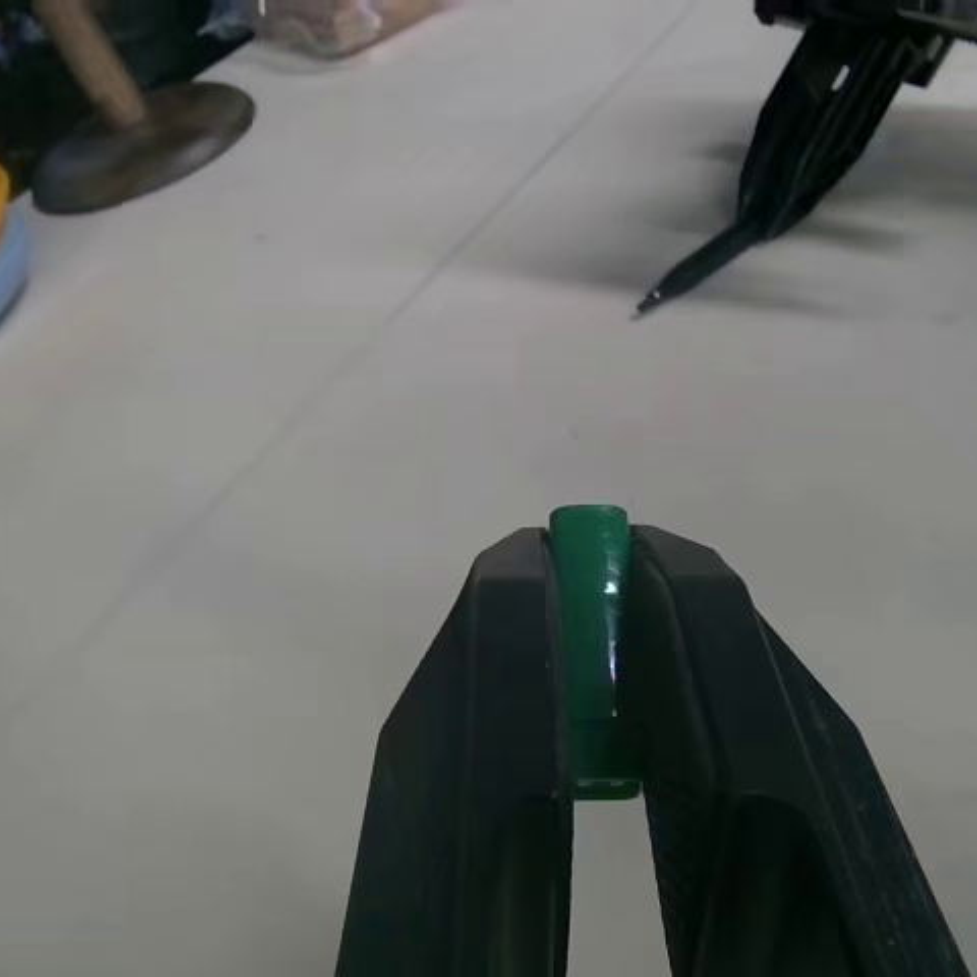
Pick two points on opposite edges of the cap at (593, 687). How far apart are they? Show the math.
Actual size ~ 3.2 cm
Edge pixels: (588, 505), (597, 798)
Size in the image = sqrt((597 - 588)**2 + (798 - 505)**2) = 293 px
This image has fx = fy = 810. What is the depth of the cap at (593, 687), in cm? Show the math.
Distance = focal length * actual size / size in the image = 810 * 3.2 / 293 = 8.8 cm
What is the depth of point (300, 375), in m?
0.335
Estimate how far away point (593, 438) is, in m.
0.263
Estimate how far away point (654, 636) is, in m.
0.076
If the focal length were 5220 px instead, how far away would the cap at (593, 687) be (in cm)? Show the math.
Distance = focal length * actual size / size in the image = 5220 * 3.2 / 293 = 57.0 cm
